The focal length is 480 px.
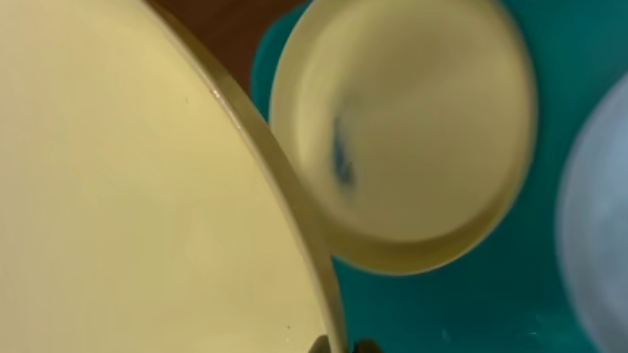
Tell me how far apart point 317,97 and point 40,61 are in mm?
241

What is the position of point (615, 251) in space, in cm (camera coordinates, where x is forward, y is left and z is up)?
(21.7, -14.5, -3.6)

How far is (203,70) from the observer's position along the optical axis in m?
0.088

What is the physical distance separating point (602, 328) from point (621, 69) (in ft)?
0.416

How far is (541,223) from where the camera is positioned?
0.796 ft

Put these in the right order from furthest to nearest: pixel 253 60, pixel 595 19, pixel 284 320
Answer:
pixel 253 60, pixel 595 19, pixel 284 320

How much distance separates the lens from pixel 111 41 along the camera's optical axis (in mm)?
95

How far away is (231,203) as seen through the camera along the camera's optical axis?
97 mm

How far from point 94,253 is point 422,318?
0.227 meters

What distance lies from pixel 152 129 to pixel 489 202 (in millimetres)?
208

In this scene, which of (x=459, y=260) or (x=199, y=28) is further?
(x=199, y=28)

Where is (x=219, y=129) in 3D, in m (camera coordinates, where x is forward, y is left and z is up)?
(0.093, 0.018, 0.009)

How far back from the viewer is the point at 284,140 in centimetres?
34.8

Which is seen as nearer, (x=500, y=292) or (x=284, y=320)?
(x=284, y=320)

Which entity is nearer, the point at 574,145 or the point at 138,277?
the point at 138,277

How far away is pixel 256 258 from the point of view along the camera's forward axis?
0.324 ft

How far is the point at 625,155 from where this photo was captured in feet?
0.681

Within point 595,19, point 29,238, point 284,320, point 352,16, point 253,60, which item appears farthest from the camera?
point 253,60

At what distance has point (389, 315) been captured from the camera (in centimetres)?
31.1

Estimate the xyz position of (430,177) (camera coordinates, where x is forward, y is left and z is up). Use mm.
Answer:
(282, -70, -1)

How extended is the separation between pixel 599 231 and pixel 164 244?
205 mm

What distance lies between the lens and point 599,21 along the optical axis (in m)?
0.220

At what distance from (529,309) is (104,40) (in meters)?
0.243
